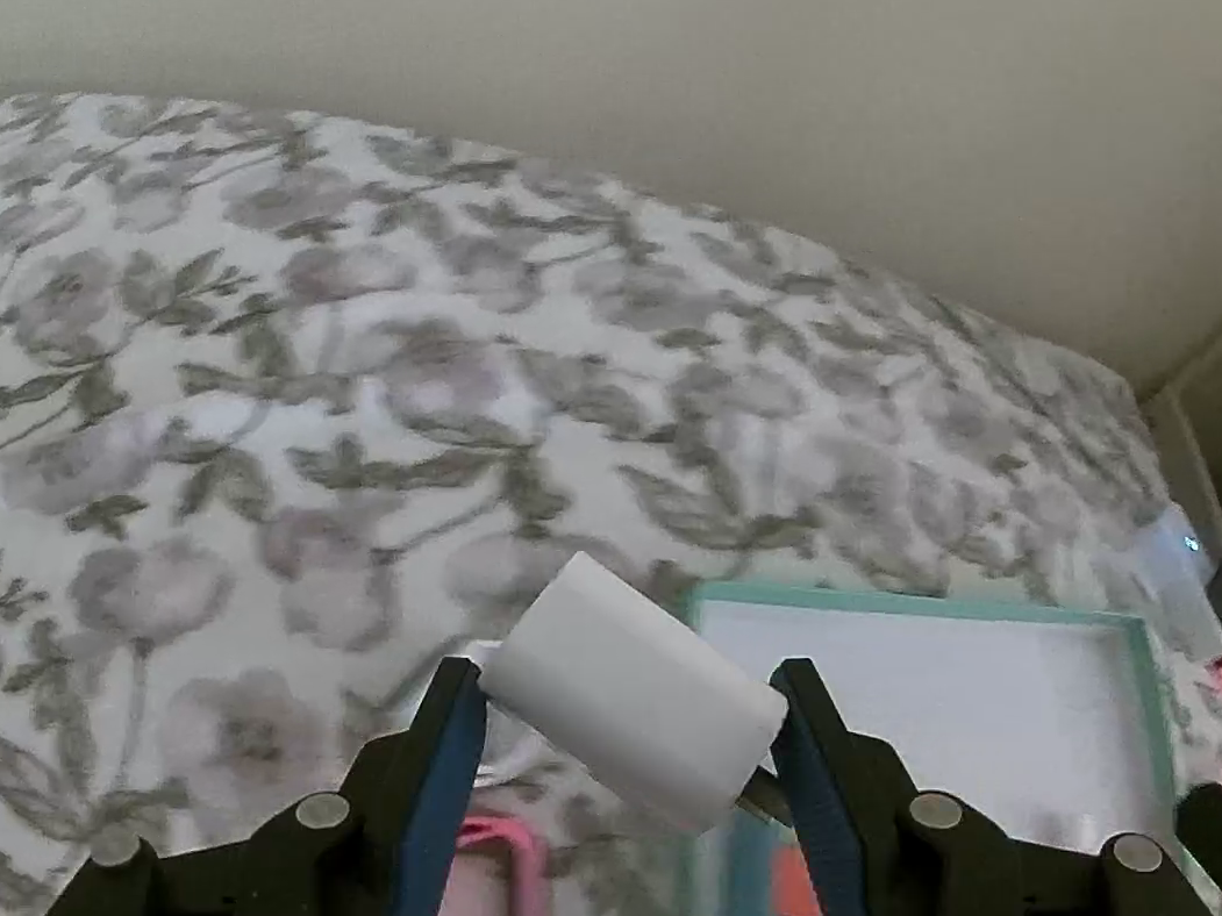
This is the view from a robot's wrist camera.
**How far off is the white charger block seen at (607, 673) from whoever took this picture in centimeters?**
~10.1 cm

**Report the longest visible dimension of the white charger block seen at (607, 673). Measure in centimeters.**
~4.1 cm

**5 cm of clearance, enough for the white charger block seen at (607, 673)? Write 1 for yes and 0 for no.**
1

